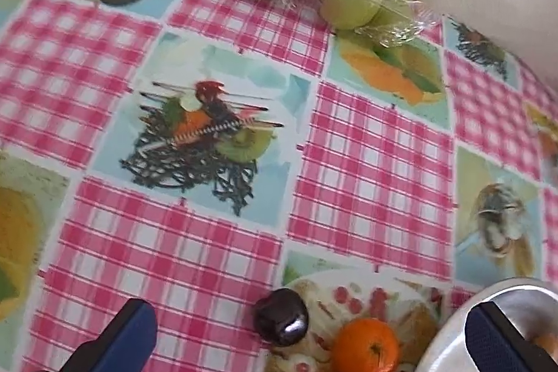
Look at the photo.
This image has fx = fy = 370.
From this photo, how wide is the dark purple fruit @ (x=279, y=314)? Approximately 2.8 cm
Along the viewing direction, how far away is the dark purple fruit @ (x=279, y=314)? Approximately 17.4 cm
